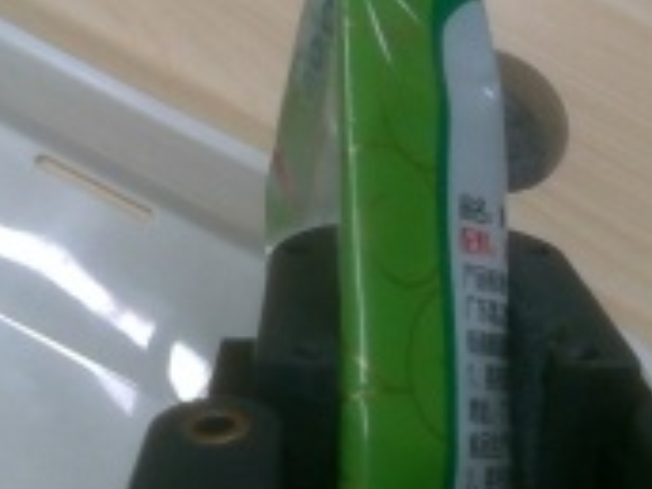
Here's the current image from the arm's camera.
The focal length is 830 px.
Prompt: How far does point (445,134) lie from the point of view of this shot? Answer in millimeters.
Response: 85

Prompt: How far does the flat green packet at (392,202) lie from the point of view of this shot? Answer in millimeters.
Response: 82

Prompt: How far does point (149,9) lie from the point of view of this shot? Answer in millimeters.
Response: 250

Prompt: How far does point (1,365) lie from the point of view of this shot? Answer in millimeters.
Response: 206

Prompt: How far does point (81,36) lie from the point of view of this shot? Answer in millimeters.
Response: 243

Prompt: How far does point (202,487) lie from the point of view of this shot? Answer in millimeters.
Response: 64

